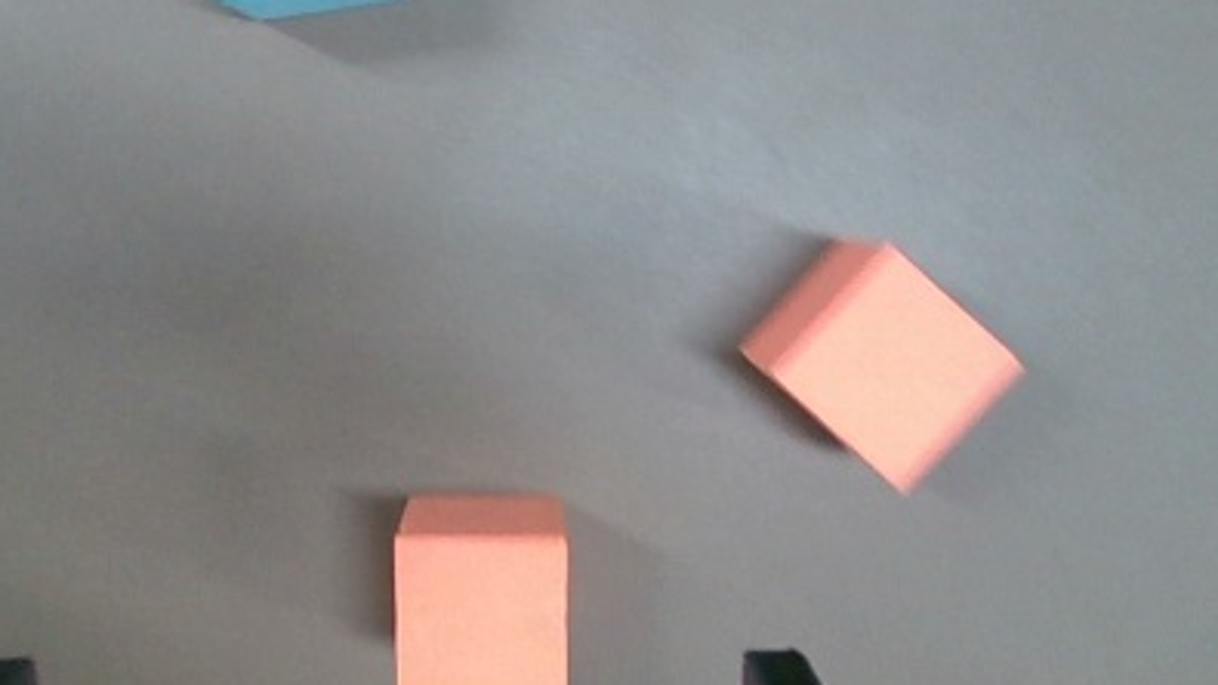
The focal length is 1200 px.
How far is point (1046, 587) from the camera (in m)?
0.460
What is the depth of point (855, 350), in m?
0.399
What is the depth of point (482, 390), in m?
0.468
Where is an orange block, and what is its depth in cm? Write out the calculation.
Pixel: (485, 600)
Edge pixels: (393, 603), (568, 603)
Apparent span = 568 - 393 = 175 px
Physical span ≈ 6.0 cm
Depth = focal length · physical span / apparent span = 1200 · 6.0 / 175 = 41.1 cm
